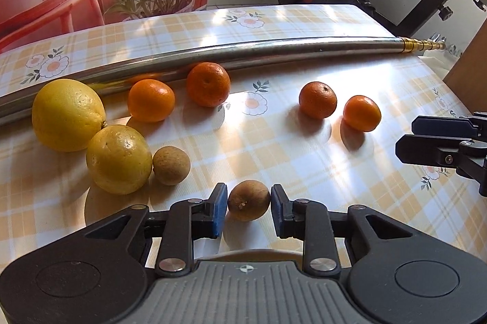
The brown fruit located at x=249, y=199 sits 6 inches from the camera.
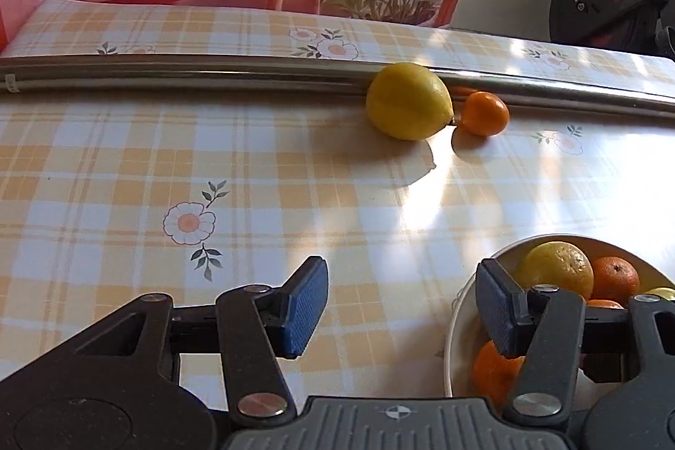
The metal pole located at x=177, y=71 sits 12 inches from the camera.
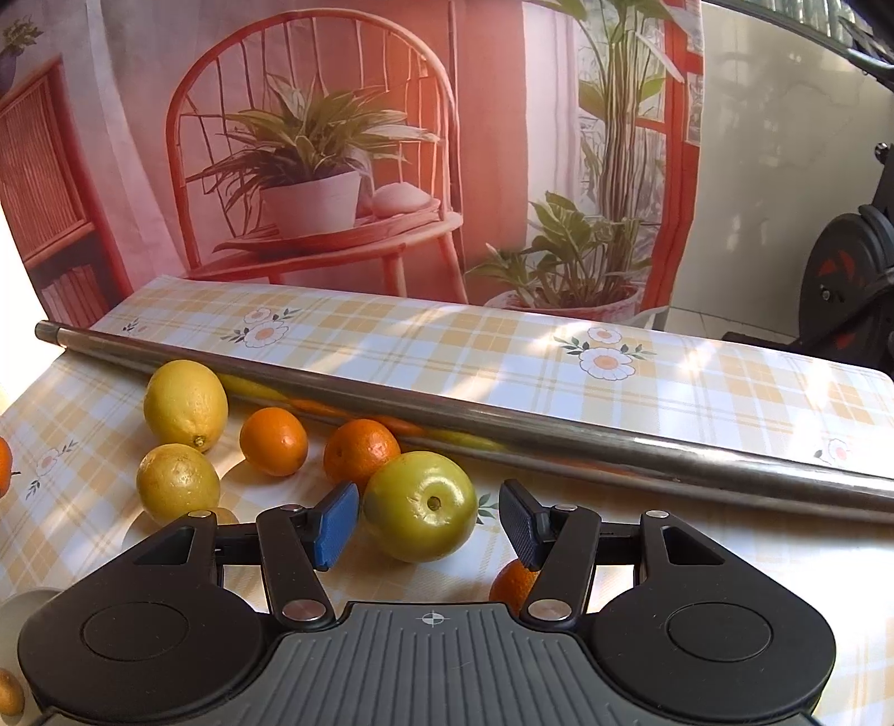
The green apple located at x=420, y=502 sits 6 inches from the camera.
